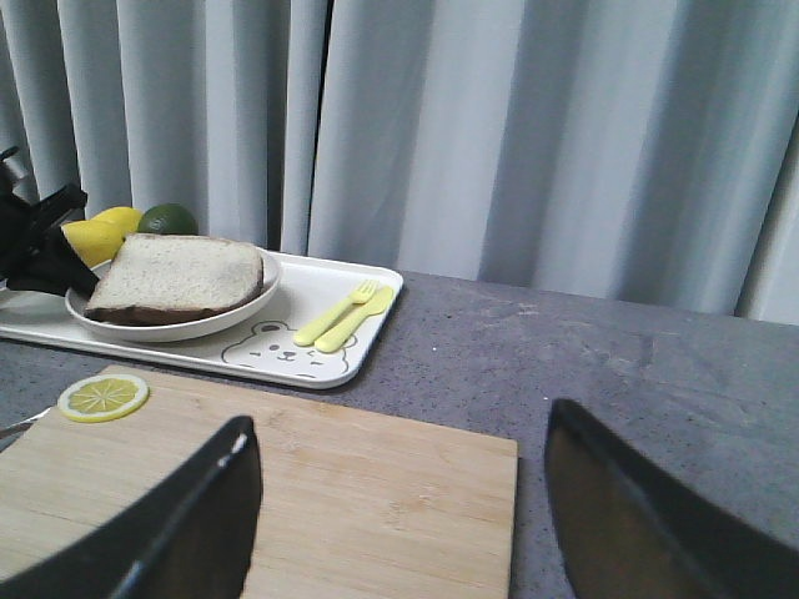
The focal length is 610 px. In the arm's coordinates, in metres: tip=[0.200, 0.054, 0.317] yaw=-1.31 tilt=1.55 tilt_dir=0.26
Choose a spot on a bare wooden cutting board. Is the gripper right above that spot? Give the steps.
Bare wooden cutting board: at (383, 506)
Going straight down, the gripper lands: below the image
Error right in the image ≈ -0.007 m
Error up in the image ≈ 0.199 m
Image right, in the arm's axes = (cos(yaw), sin(yaw)) = (cos(-1.31), sin(-1.31)) = (0.258, -0.966)
Image up, in the arm's axes = (-sin(yaw), cos(yaw)) = (0.966, 0.258)
Move = error right × image right + error up × image up = -0.007 × (0.258, -0.966) + 0.199 × (0.966, 0.258) = (0.190, 0.058) m
New position = tip + move = (0.200, 0.054) + (0.190, 0.058) = (0.390, 0.112) m
Length of the move = √(0.190² + 0.058²) = 0.199 m
Lined up (within 0.02 m)? 0.199 ≥ 0.02, so no
